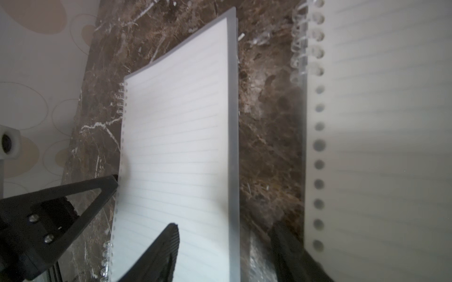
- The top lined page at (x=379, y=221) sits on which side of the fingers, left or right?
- Right.
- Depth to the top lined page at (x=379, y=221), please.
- ~69 mm.
